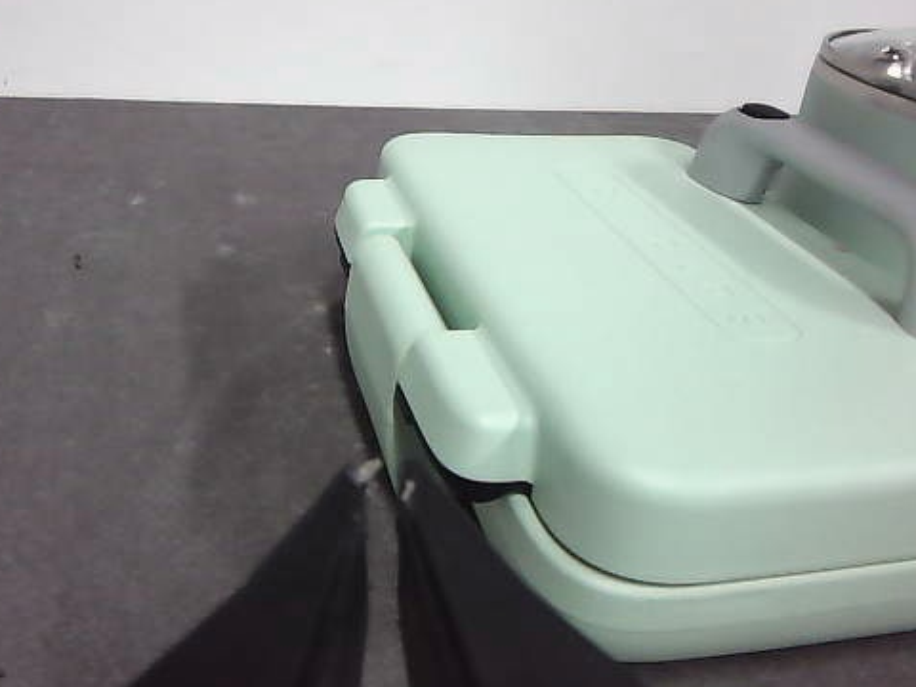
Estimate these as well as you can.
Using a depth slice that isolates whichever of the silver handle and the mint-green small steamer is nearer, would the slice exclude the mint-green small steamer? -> no
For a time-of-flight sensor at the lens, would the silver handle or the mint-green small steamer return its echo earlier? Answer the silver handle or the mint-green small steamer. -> the mint-green small steamer
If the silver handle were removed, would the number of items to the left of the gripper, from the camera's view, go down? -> no
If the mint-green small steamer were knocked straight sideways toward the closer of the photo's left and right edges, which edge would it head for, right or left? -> right
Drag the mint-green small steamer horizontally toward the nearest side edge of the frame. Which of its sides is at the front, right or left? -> right
